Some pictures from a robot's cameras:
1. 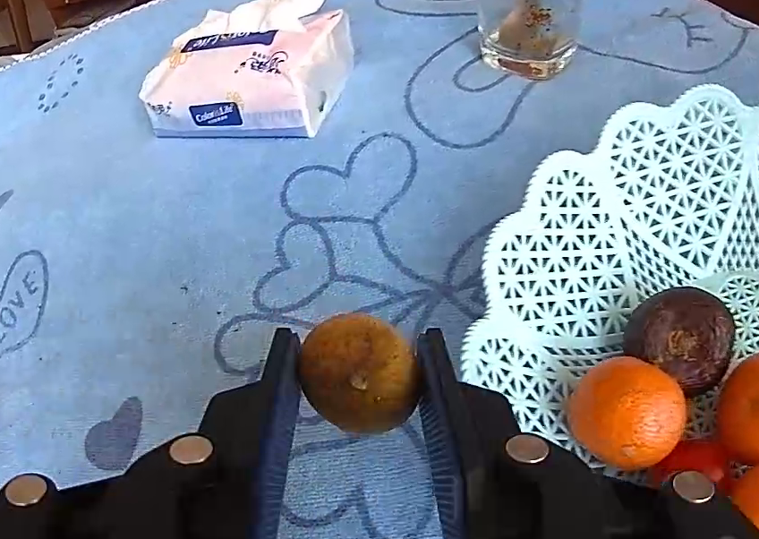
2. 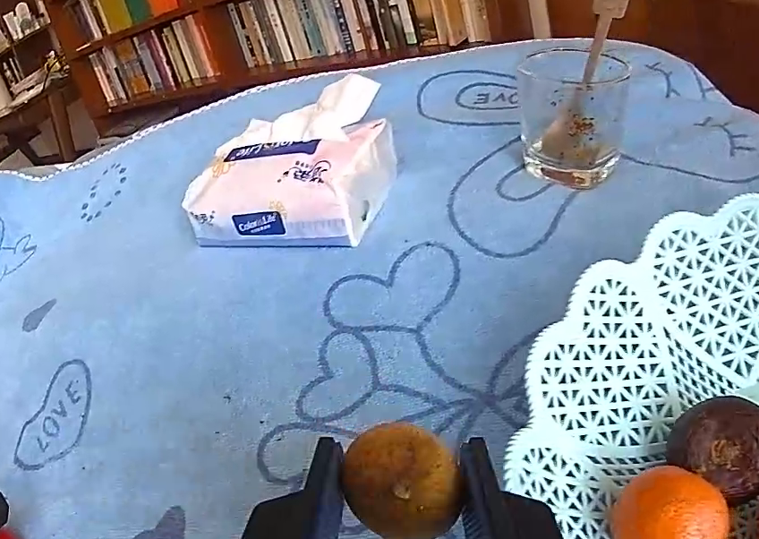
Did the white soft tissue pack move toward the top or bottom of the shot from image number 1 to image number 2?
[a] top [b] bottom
[b]
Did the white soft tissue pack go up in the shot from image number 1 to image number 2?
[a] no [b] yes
[a]
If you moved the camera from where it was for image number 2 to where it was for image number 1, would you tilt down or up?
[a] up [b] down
[b]
